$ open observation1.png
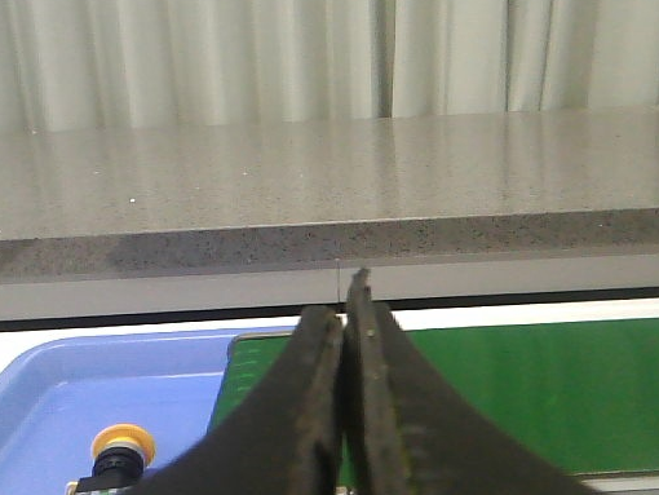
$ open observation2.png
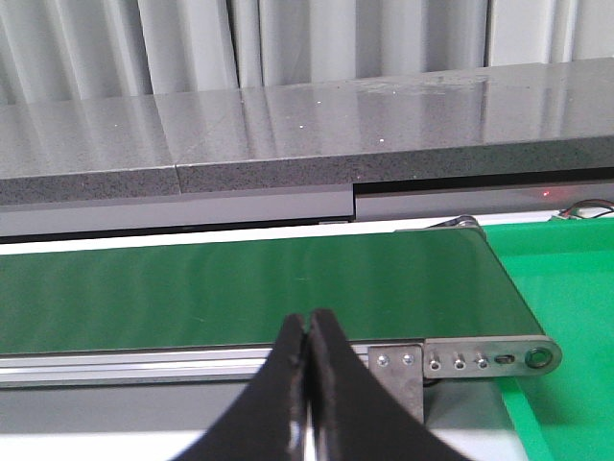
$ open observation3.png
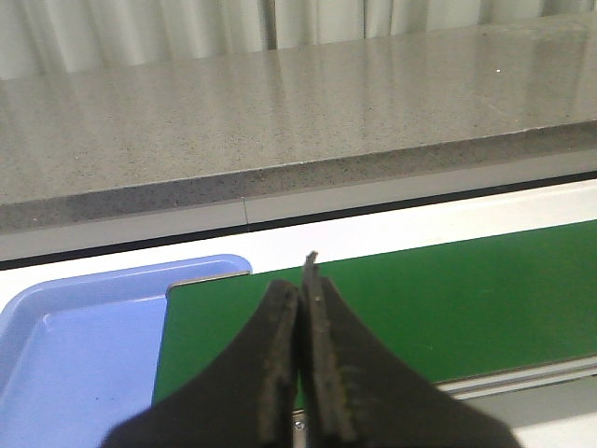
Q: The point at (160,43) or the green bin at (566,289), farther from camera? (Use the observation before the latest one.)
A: The point at (160,43)
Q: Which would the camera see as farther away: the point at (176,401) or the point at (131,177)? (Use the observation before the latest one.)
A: The point at (131,177)
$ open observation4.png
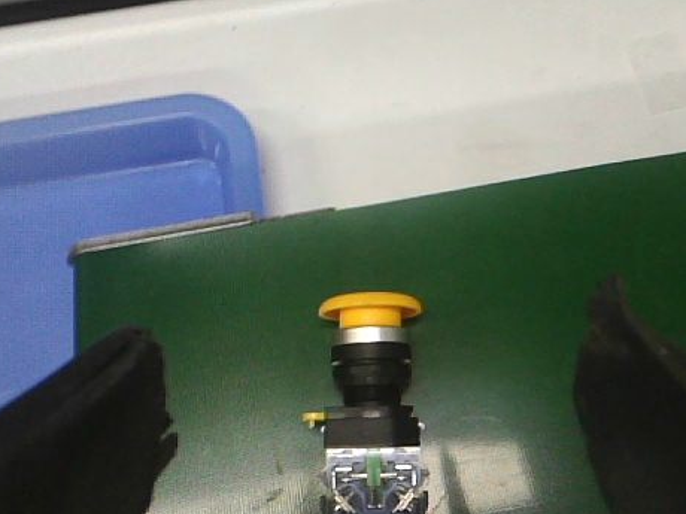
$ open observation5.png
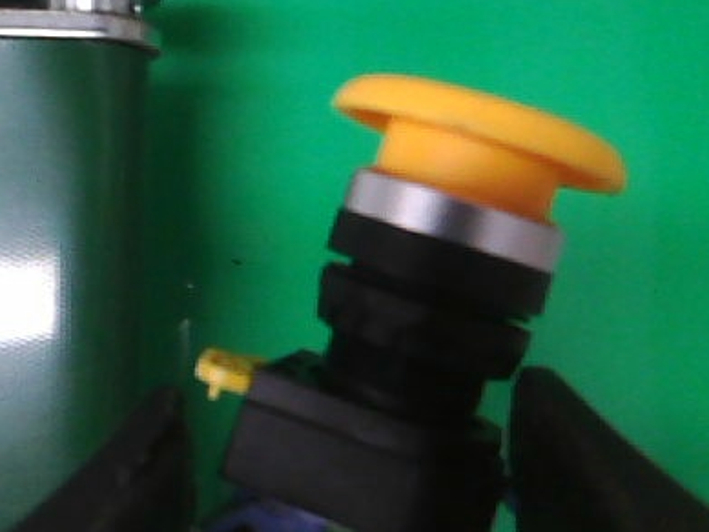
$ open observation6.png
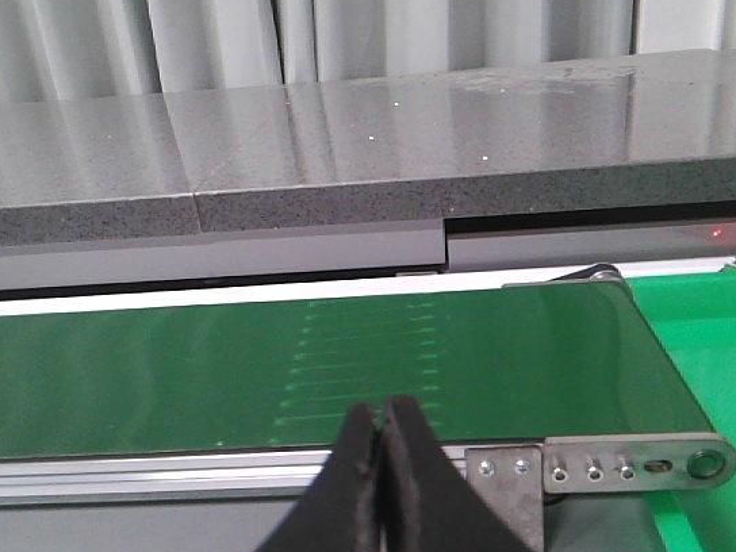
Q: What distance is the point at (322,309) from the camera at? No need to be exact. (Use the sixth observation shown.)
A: 42cm
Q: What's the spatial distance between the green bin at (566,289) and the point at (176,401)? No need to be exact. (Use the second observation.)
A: 35cm
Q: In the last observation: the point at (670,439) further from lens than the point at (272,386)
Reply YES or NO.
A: NO
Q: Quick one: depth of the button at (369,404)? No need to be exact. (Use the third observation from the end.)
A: 26cm
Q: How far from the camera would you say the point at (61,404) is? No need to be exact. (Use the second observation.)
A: 37cm
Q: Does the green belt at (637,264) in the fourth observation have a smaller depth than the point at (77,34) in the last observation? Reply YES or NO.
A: YES
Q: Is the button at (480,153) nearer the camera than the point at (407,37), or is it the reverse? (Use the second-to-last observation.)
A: The button at (480,153)
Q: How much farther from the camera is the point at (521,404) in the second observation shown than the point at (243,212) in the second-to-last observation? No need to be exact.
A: 4cm
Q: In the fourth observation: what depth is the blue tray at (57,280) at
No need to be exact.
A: 37cm
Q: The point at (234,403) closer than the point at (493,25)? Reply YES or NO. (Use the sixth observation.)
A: YES
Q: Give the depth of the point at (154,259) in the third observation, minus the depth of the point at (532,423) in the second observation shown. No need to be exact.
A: 30cm
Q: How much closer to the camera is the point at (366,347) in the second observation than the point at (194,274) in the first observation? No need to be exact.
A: 32cm
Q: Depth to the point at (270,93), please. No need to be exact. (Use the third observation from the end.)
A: 39cm
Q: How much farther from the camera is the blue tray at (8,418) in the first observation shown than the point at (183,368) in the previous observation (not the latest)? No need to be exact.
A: 23cm
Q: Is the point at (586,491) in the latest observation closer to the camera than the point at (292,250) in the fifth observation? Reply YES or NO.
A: NO
